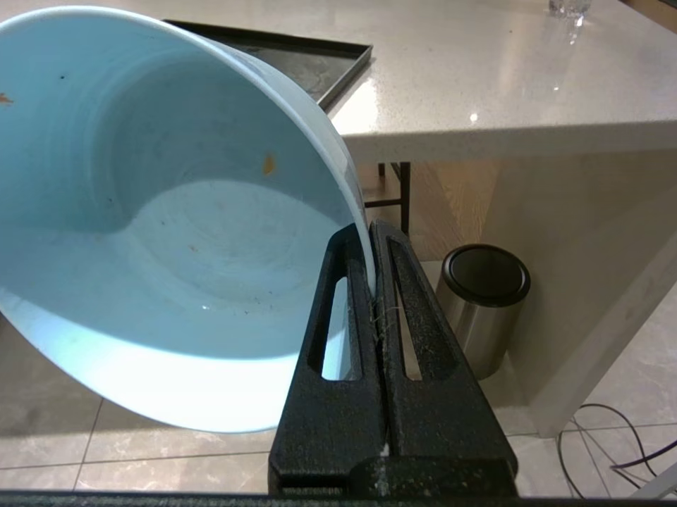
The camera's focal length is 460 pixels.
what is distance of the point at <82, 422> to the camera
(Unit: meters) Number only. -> 1.138
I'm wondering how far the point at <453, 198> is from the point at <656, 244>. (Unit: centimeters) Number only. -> 114.8
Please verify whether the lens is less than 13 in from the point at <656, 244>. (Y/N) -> N
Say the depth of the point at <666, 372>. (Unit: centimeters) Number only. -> 123.9
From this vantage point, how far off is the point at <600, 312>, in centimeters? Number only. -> 85.1
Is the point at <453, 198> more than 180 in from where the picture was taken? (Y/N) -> N
